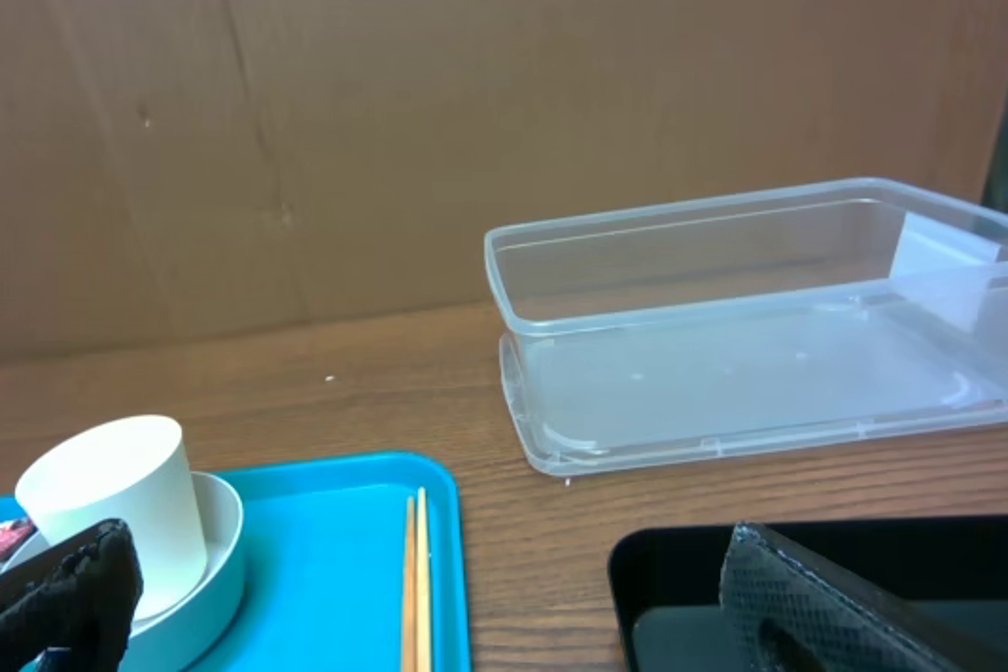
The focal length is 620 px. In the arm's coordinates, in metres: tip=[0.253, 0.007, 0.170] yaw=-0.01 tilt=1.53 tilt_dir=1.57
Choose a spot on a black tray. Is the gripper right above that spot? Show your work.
Black tray: pixel (955, 565)
Spot straight below the gripper: below the image
Error right in the image ≈ 0.200 m
Error up in the image ≈ 0.116 m
Image right, in the arm's axes = (cos(yaw), sin(yaw)) = (cos(-0.01), sin(-0.01)) = (1.000, -0.010)
Image up, in the arm's axes = (-sin(yaw), cos(yaw)) = (0.010, 1.000)
Move = error right * image right + error up * image up = 0.200 * (1.000, -0.010) + 0.116 * (0.010, 1.000) = (0.201, 0.114) m
Goal = tip + move = (0.253, 0.007) + (0.201, 0.114) = (0.454, 0.121) m
Distance to move = sqrt(0.201^2 + 0.114^2) = 0.231 m
Lined up (within 0.02 m)? 0.231 >= 0.02, so no
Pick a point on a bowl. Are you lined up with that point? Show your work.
Bowl: pixel (174, 635)
Spot straight below the gripper: below the image
Error right in the image ≈ -0.136 m
Error up in the image ≈ 0.110 m
Image right, in the arm's axes = (cos(yaw), sin(yaw)) = (cos(-0.01), sin(-0.01)) = (1.000, -0.010)
Image up, in the arm's axes = (-sin(yaw), cos(yaw)) = (0.010, 1.000)
Move = error right * image right + error up * image up = -0.136 * (1.000, -0.010) + 0.110 * (0.010, 1.000) = (-0.135, 0.111) m
Goal = tip + move = (0.253, 0.007) + (-0.135, 0.111) = (0.118, 0.118) m
Distance to move = sqrt((-0.135)^2 + 0.111^2) = 0.175 m
Lined up (within 0.02 m)? 0.175 >= 0.02, so no
